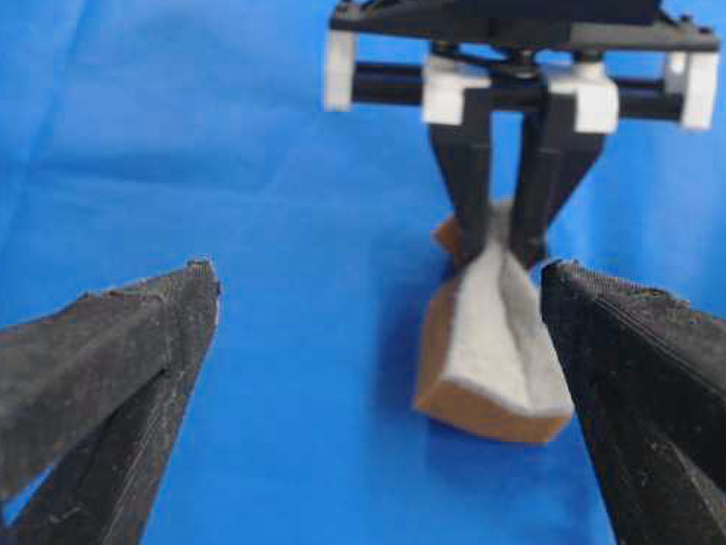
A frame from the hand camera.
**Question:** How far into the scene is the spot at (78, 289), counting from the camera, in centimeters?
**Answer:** I'd estimate 40.7 cm.

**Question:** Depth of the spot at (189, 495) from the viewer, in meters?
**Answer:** Roughly 0.363 m.

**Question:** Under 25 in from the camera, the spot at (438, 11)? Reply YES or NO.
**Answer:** YES.

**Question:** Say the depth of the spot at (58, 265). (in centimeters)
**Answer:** 41.3 cm.

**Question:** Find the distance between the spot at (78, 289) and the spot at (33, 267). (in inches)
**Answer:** Around 0.9 in.

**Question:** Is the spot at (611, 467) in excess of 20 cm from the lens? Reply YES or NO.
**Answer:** NO.

